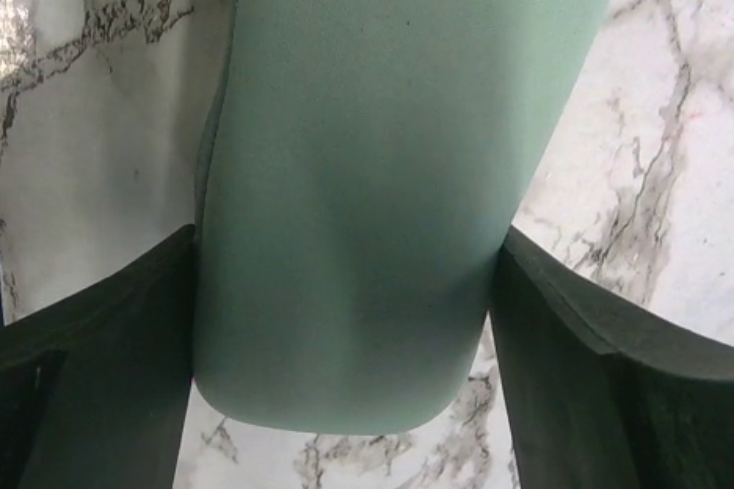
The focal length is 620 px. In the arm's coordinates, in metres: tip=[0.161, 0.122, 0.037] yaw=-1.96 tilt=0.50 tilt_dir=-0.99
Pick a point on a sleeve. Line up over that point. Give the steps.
Sleeve: at (402, 90)
Where the gripper would land: (349, 236)
Offset right in the image ≈ 0.004 m
Offset up in the image ≈ 0.045 m
Image right, in the arm's axes = (cos(yaw), sin(yaw)) = (cos(-1.96), sin(-1.96)) = (-0.379, -0.925)
Image up, in the arm's axes = (-sin(yaw), cos(yaw)) = (0.925, -0.379)
Move = offset right · image right + offset up · image up = 0.004 · (-0.379, -0.925) + 0.045 · (0.925, -0.379) = (0.040, -0.021) m
Target = tip + move = (0.161, 0.122) + (0.040, -0.021) = (0.201, 0.101) m
Length of the move = √(0.040² + (-0.021)²) = 0.045 m
Lined up already (within 0.02 m)? 0.045 ≥ 0.02, so no
